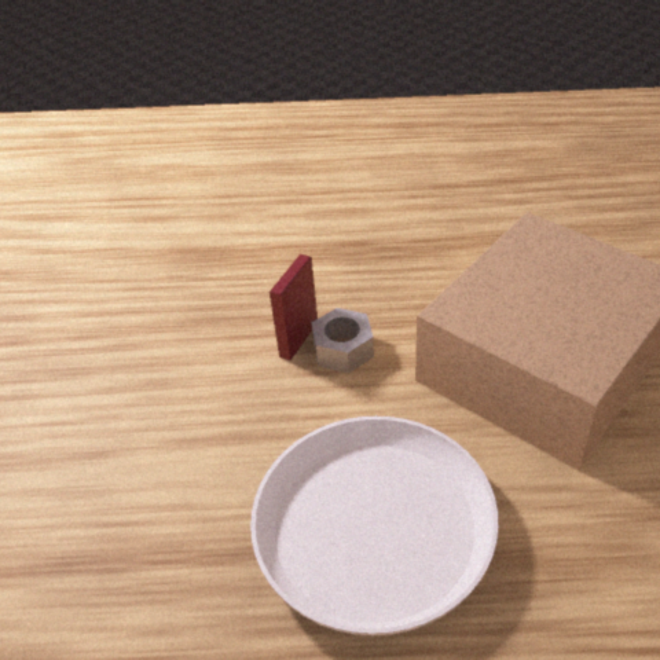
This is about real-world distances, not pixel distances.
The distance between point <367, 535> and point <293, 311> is 15.8 cm.
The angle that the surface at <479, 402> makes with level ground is 90°.
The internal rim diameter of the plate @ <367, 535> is 12.9 cm.
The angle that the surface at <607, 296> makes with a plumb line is 90°.
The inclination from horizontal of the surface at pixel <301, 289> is 90°.
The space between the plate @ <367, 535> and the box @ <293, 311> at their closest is 7.6 cm.
